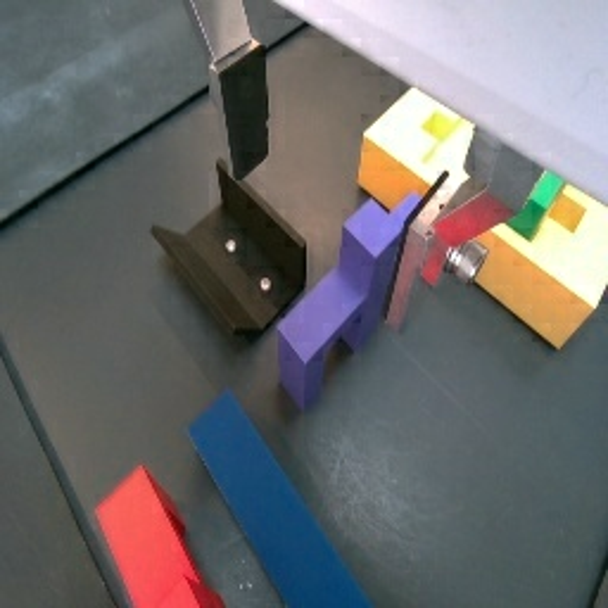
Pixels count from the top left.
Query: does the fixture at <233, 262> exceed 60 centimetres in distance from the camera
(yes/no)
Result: no
